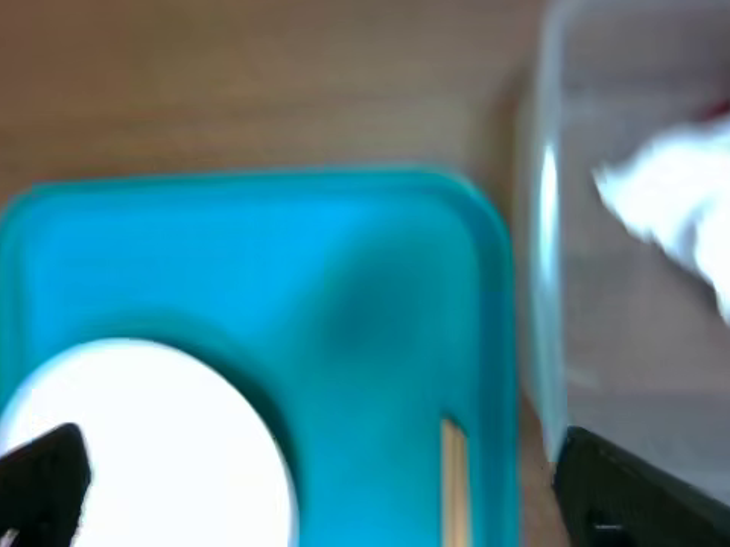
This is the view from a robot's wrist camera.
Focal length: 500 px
The direct distance between the spot at pixel column 373, row 199 and the napkin seen at column 718, row 228 works out to 164 mm.
Of the napkin seen at column 718, row 228 and the spot at pixel column 107, row 104, the one sitting further away is the spot at pixel column 107, row 104.
In terms of distance to the camera, between the spot at pixel column 601, row 456 and the spot at pixel column 137, row 426 the larger belongs to the spot at pixel column 137, row 426.
Seen from the camera, the spot at pixel column 373, row 199 lies at a depth of 275 mm.
Straight-line distance, the spot at pixel column 601, row 456 to the spot at pixel column 137, row 426: 275 mm.
From where the picture was taken, the spot at pixel column 17, row 215 is about 279 mm away.
